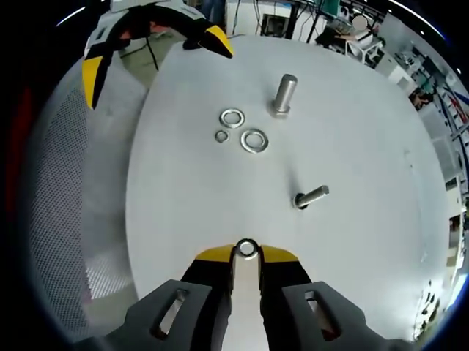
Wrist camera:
what is distance of the small washer at (x=229, y=111) to the camera
Give it in centimetres.
About 20.7 centimeters.
How broad is the small washer at (x=229, y=111) in centimetres?
Around 3.5 centimeters across.
